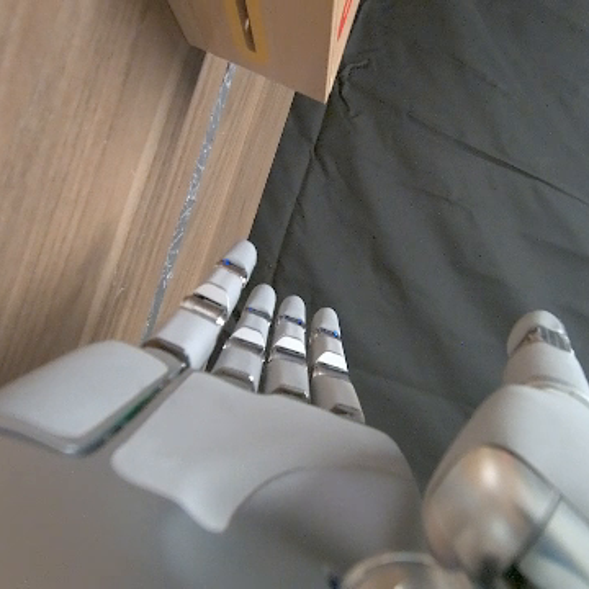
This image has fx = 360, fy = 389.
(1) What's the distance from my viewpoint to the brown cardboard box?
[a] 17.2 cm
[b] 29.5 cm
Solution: [a] 17.2 cm
